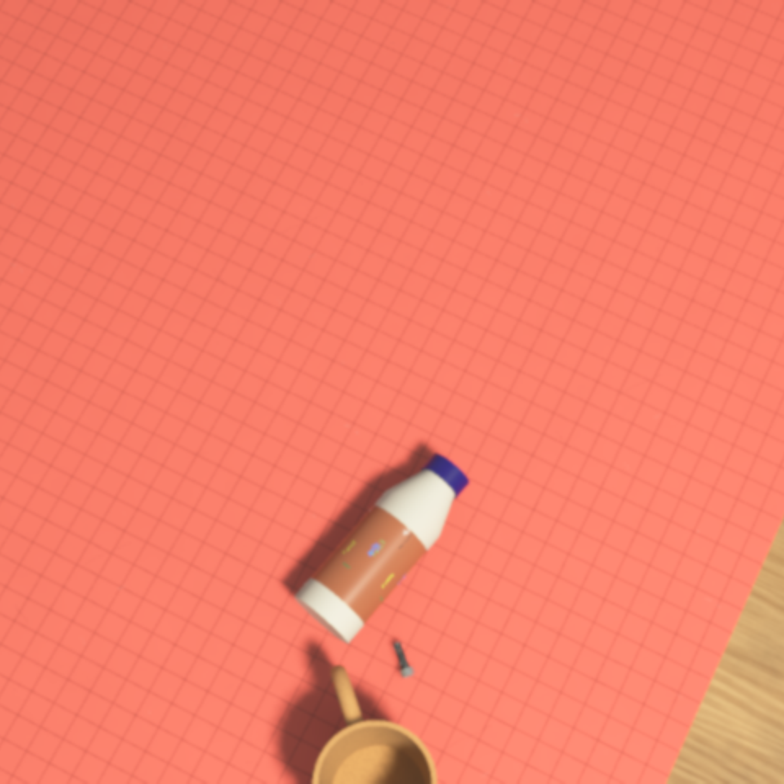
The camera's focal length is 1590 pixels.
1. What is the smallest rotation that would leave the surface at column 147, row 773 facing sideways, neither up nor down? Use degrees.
90°
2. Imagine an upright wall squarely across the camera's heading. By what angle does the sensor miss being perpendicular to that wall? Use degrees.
19°
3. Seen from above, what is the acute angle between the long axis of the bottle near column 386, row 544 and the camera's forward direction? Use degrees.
44°
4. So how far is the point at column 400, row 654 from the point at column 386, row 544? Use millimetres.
72mm
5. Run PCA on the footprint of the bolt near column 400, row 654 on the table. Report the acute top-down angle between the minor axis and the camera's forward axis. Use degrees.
70°
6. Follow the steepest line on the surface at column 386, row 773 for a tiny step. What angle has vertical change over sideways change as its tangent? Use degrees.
0°
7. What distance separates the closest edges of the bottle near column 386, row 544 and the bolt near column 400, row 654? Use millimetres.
23mm
